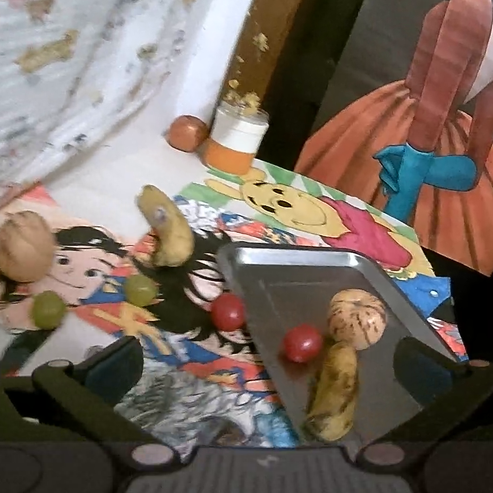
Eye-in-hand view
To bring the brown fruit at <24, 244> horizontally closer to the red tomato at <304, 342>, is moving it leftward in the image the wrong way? yes
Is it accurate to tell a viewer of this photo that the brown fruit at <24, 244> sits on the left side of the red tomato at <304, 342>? yes
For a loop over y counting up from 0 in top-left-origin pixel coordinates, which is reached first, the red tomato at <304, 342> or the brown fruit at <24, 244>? the brown fruit
